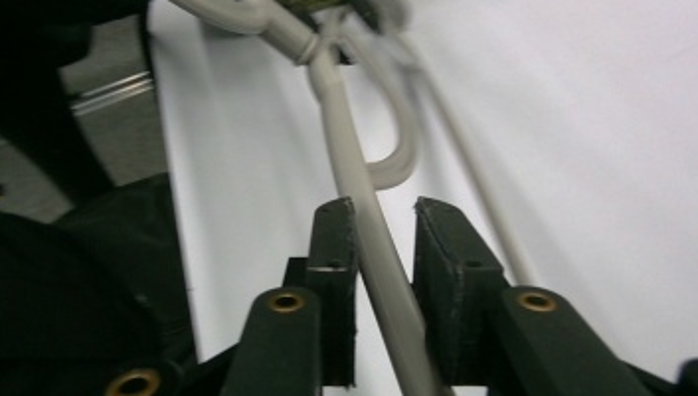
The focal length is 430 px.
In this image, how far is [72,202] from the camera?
57.9 centimetres

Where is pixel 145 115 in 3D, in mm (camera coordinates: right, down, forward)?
(-614, -247, 1294)

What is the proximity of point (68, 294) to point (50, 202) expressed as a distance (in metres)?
1.135

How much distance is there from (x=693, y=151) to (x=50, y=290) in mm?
434

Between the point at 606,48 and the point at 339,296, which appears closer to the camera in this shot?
the point at 339,296

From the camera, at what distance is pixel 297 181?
0.294 m

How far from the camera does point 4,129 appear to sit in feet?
1.491

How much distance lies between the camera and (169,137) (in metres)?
0.334

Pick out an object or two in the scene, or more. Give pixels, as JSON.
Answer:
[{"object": "bar", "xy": [364, 216]}]

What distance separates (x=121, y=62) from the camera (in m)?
1.446

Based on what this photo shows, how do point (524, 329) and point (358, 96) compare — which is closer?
point (524, 329)

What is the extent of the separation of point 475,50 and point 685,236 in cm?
18.8

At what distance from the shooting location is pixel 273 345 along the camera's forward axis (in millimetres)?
61

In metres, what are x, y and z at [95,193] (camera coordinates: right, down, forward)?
(-0.341, -0.006, 0.576)

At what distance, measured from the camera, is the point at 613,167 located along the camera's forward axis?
265 millimetres

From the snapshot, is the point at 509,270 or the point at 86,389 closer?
the point at 509,270

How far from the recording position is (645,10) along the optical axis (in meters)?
0.328

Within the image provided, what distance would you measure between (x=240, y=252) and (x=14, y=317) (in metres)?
0.152
